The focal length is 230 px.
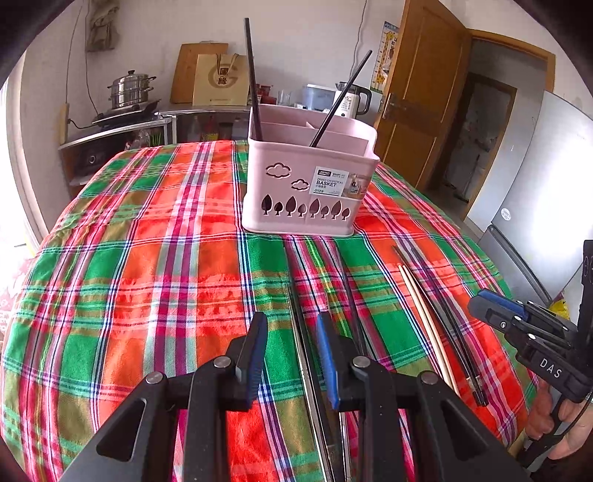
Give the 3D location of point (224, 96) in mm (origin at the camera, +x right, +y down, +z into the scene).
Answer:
(-383, -897, 971)

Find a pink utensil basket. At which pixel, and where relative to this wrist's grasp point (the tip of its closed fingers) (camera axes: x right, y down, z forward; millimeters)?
[307, 185], offset (15, -115, 107)

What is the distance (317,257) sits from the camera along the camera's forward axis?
25.1 centimetres

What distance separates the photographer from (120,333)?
0.142 meters

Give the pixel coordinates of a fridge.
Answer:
[548,192]

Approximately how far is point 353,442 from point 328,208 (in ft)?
0.789

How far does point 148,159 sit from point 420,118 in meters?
1.615

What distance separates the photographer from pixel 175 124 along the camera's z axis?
861 millimetres

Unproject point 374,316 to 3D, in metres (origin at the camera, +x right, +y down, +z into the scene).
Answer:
(0.078, 0.055, 0.207)

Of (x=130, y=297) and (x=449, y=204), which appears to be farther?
(x=449, y=204)

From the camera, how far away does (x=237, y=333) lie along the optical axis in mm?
172

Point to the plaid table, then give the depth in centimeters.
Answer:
(148,278), 18.7 centimeters

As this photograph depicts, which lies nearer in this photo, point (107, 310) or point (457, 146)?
point (107, 310)

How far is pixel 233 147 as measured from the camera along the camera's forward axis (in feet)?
1.562

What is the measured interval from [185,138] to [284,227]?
4.327 ft

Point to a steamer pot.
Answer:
[131, 89]

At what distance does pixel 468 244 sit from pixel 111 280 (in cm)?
55.7

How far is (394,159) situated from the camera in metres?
1.372

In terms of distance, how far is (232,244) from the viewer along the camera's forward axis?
0.787 ft

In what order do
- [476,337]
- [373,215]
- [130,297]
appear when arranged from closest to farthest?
[130,297] < [476,337] < [373,215]

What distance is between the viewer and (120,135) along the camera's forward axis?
0.834 metres
